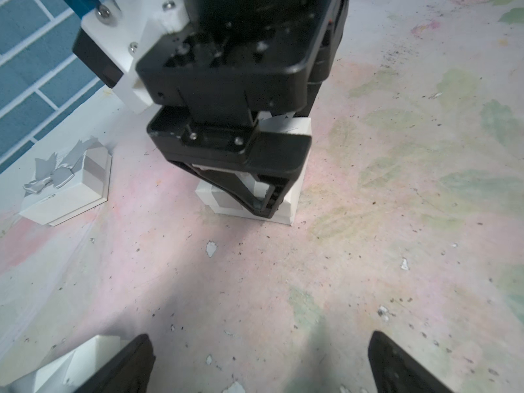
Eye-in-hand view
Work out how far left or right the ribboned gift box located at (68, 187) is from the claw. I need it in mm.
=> Left by 185 mm
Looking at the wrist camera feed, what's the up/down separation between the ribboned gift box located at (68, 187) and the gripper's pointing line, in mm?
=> Up by 11 mm
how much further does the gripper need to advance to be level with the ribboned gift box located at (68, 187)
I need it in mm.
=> About 139 mm
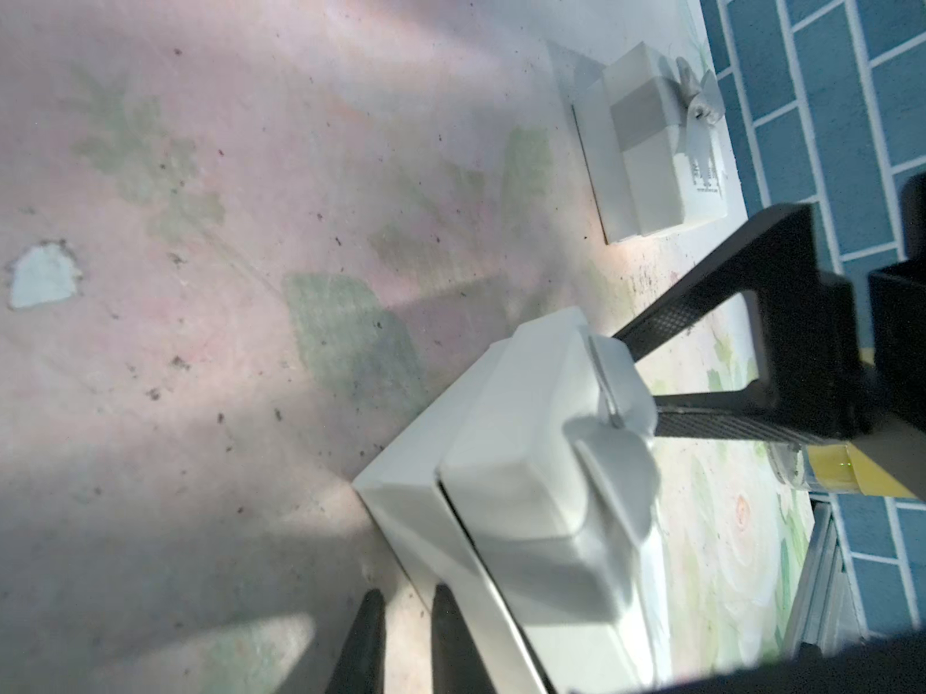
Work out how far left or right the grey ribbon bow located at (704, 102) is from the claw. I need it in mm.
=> Right by 135 mm
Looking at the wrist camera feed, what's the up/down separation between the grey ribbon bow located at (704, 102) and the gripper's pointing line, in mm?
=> Up by 111 mm
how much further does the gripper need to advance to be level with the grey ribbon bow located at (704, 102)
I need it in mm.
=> About 148 mm
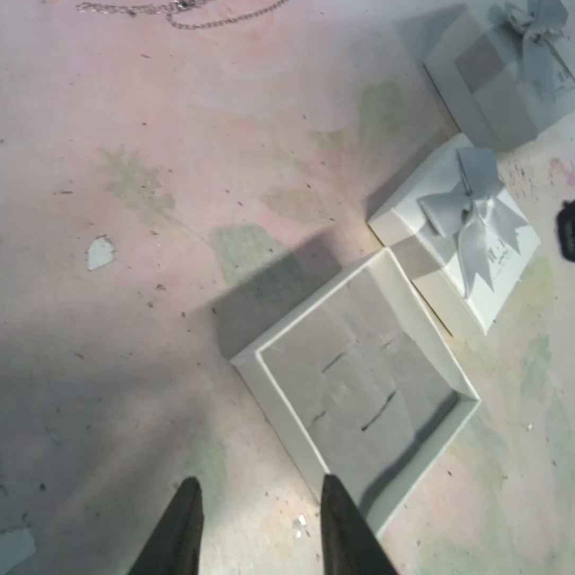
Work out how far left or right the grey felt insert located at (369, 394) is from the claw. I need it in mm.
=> Right by 46 mm
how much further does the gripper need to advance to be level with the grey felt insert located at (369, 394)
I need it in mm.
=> About 53 mm
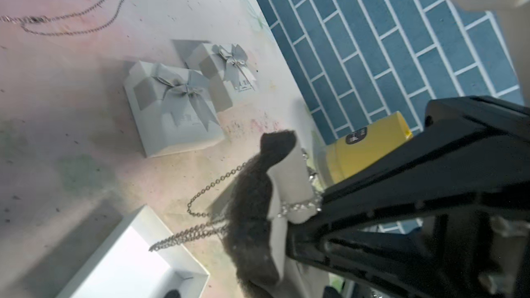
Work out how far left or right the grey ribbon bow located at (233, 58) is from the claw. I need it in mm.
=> Left by 21 mm
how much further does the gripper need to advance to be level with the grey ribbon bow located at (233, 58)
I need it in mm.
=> About 271 mm
